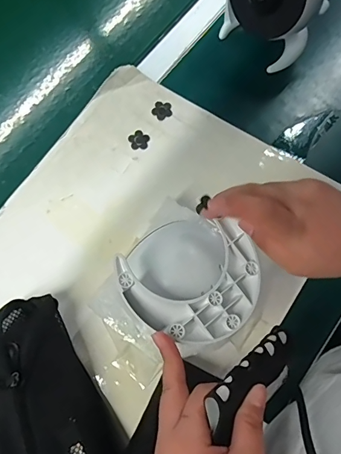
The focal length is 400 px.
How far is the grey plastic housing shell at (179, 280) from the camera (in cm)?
33.1
